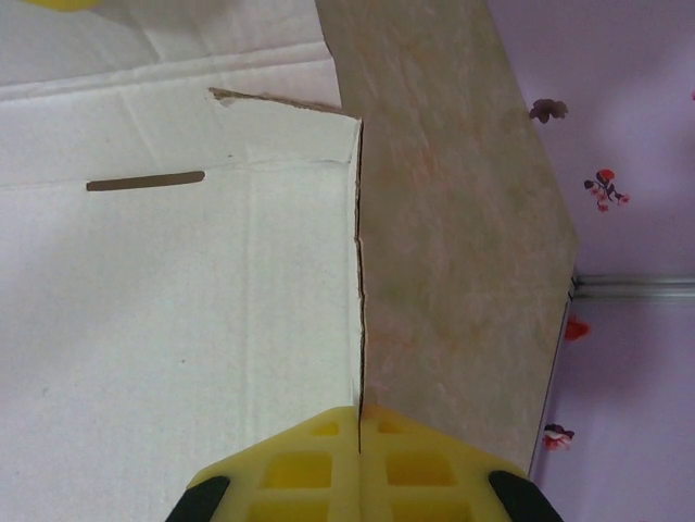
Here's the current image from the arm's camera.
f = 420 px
Operator: Measure the straight-line distance from the point at (60, 283) to the point at (158, 280).
a. 2.3cm b. 3.7cm
Robot: b
Operator: Measure the straight-line distance from the point at (317, 456) to the point at (523, 185).
a. 48.4cm b. 29.9cm
Robot: a
Operator: Measure the straight-line distance from the point at (502, 63) to the point at (457, 197).
a. 28.9cm b. 19.8cm
Robot: b
